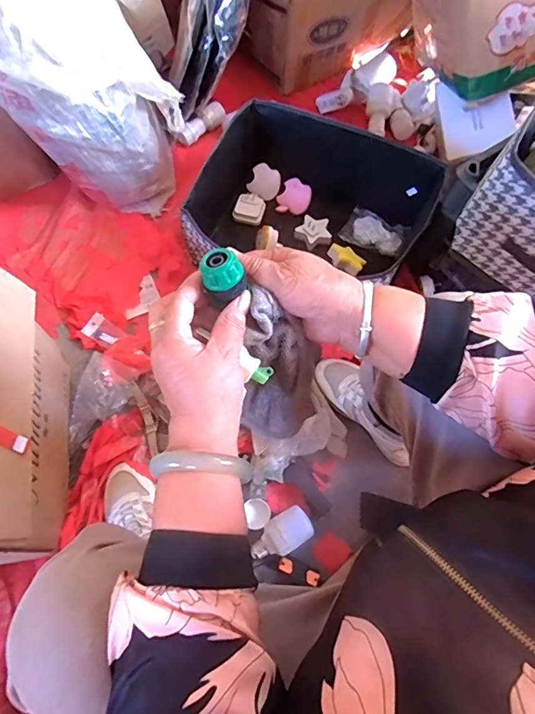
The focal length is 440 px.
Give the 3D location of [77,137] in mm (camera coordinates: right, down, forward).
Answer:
(-323, -373, 755)

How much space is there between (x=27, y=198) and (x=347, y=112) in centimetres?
81.7

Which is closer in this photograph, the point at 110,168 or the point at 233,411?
the point at 233,411

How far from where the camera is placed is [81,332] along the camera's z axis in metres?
0.88

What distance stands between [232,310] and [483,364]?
0.618ft

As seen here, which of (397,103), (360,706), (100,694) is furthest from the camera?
(397,103)

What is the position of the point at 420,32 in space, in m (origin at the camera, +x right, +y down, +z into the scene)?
(0.340, -0.722, 0.990)

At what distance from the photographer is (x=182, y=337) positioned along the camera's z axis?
32.0cm

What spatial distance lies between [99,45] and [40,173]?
1.259 ft

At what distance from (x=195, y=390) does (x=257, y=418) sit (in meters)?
0.15

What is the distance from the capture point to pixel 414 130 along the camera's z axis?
1.10 metres

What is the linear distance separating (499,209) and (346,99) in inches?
27.26

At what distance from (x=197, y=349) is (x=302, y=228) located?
69.7cm

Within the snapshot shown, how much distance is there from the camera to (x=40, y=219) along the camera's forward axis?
994 millimetres

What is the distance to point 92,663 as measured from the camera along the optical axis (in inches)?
11.53

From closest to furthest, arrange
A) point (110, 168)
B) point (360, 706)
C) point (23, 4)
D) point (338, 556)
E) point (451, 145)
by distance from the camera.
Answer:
point (360, 706) < point (23, 4) < point (338, 556) < point (110, 168) < point (451, 145)

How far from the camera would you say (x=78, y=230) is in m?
0.97

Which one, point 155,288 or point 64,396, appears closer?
point 64,396

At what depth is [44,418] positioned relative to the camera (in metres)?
0.68

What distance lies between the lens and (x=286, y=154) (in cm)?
95.7

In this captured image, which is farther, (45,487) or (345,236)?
(345,236)

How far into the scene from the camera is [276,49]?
1074 mm

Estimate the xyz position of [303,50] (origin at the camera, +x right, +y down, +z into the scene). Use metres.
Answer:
(0.087, -0.740, 1.075)
